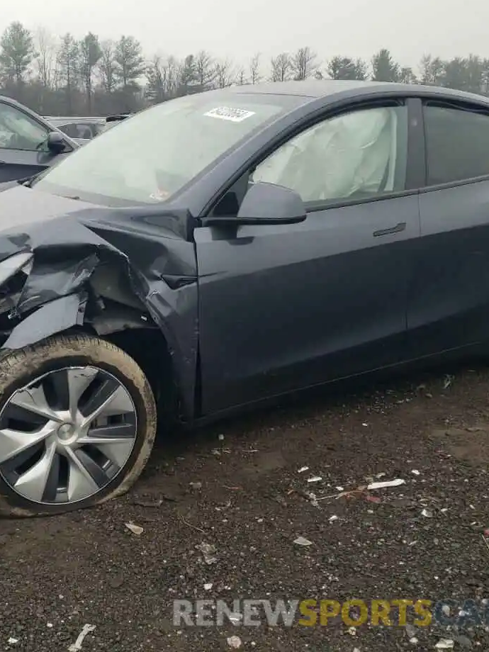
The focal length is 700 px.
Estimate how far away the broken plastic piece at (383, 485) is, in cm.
299.6
